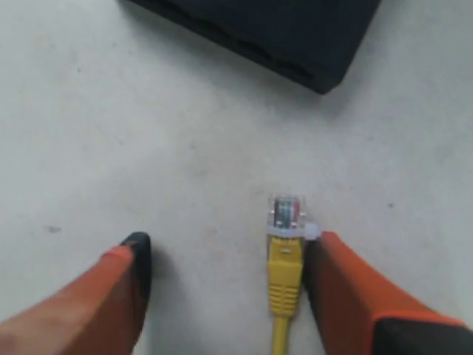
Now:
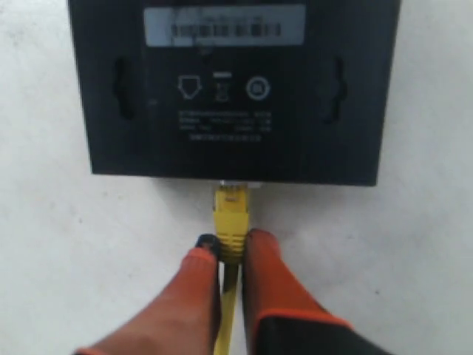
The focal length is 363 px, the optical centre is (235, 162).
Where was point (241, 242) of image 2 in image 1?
on the gripper
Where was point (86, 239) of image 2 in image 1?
[59, 56]
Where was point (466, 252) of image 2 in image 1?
out of view
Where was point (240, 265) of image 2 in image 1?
on the gripper
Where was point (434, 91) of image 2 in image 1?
out of view
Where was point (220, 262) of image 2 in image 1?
on the gripper
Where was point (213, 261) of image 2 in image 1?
on the gripper
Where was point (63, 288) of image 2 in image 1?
[17, 113]
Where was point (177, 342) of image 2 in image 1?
on the gripper
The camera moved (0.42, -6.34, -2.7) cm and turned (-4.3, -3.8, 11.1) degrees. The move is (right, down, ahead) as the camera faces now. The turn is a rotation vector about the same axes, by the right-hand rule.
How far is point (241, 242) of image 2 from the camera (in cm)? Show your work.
Match in image 1: it moves with the camera, so can't triangulate
Depth by eye ≈ 11.1 cm
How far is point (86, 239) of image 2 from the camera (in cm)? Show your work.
Match in image 1: (59, 56)
Lens distortion: small
Without the rotation = (59, 56) rotated by (4.3, 3.8, -11.1) degrees = (65, 63)
Parallax in y = 63 - 239 = -176 px
Pixels from centre = 63 - 162 = -99 px
Depth = (focal length * move down - pixels from centre * move ahead) / parallax = (363 * (-6.34) - (-99) * (-2.7)) / (-176) = (-2301.42 - 267.3) / (-176) = -2568.72 / (-176) = 14.6 cm
